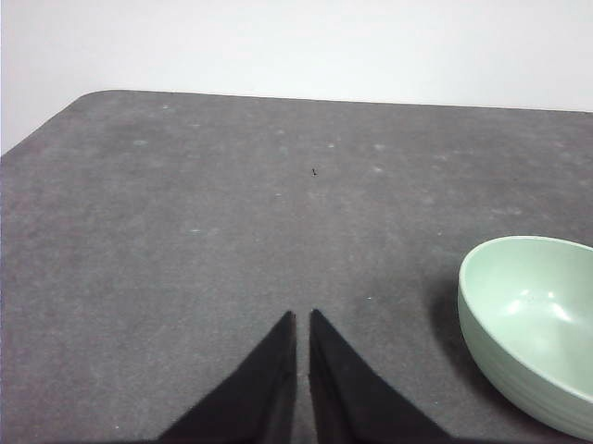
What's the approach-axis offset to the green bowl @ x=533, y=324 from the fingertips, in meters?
0.139 m
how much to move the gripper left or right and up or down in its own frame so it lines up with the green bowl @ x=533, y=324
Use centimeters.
15.4 cm to the right, 9.4 cm down
